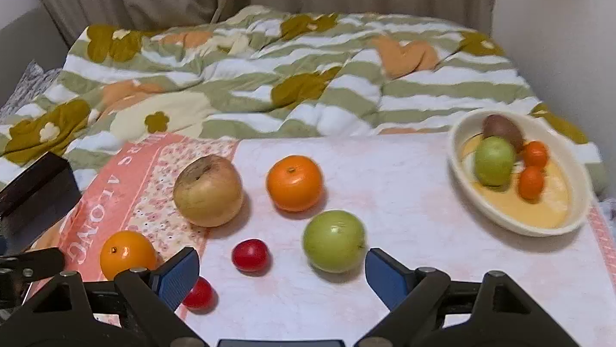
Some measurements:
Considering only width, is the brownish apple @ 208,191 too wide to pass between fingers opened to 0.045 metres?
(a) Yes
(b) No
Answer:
a
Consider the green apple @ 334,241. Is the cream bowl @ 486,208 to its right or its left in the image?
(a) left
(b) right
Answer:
b
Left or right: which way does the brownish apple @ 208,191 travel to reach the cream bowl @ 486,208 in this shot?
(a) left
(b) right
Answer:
b
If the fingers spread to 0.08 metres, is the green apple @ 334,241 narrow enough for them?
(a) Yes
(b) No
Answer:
a
